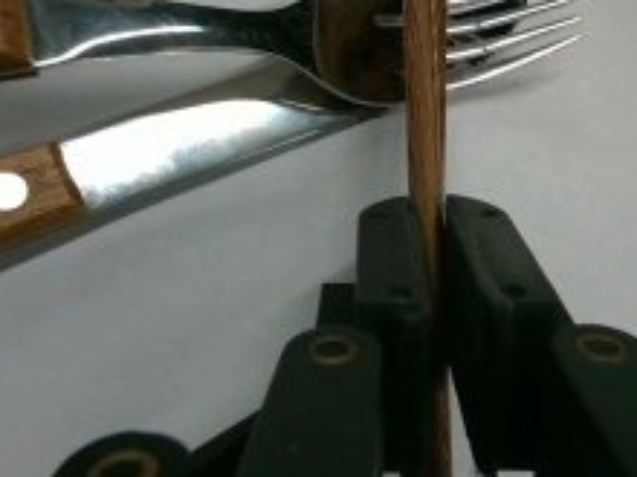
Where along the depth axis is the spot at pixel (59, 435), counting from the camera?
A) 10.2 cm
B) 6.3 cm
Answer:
A)
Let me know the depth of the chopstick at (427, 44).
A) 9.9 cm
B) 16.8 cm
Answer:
A)
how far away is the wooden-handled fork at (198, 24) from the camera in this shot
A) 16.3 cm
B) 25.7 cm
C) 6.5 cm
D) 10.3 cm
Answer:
D)
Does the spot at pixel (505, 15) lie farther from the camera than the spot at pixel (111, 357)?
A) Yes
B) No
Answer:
A)
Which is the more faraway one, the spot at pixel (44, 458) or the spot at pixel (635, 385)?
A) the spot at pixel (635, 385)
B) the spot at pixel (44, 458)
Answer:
B)
